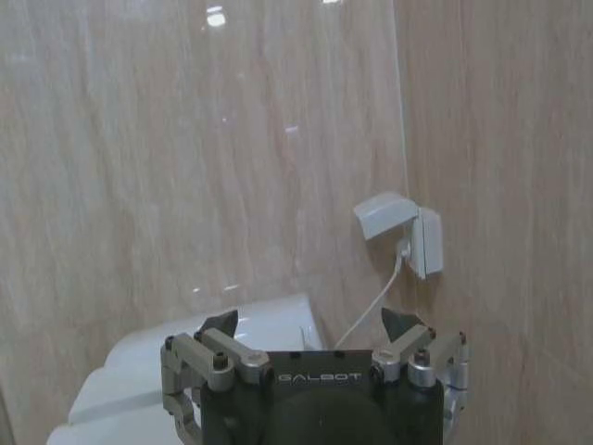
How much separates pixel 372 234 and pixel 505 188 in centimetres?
21.9

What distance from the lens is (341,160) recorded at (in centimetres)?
68.2

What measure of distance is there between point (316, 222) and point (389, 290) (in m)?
0.211

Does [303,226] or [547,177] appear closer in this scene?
[547,177]

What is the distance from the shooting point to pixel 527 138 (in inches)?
14.23

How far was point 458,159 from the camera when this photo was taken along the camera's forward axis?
0.496 m

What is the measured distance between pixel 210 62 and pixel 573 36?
0.594m

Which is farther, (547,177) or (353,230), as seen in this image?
(353,230)

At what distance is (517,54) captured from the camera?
0.367 metres

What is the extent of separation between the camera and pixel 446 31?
1.636 feet

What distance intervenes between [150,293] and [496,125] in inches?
27.38

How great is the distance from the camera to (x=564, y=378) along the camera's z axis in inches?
13.44

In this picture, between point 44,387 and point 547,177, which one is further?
point 44,387

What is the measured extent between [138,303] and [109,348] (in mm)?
108

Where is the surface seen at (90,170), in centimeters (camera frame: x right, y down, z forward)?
(-44.6, -9.0, 63.5)

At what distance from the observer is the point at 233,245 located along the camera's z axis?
681 millimetres

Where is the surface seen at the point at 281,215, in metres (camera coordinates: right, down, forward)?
(-0.042, -0.019, 0.685)

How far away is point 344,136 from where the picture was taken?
680 mm

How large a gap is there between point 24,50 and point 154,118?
26.2 cm

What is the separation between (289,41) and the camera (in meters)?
0.673

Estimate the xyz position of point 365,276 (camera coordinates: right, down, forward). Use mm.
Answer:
(153, 87, 697)
